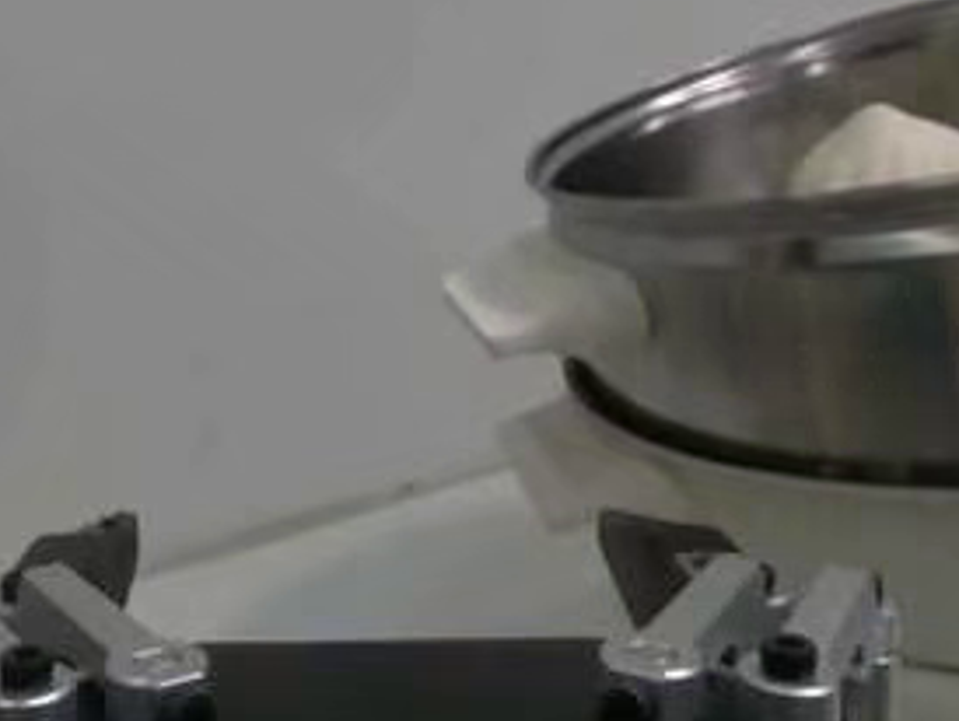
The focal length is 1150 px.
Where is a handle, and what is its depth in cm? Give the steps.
Position in the image: (547, 302)
Edge pixels: (466, 324), (619, 273)
Size in pixels = sqrt((619 - 466)^2 + (324 - 273)^2) = 161 px
Actual size ≈ 4.5 cm
Distance = focal length * actual size / size in pixels = 1150 * 4.5 / 161 = 32.1 cm
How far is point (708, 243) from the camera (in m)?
0.286
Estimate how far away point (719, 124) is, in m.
0.473
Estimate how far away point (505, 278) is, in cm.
35.7
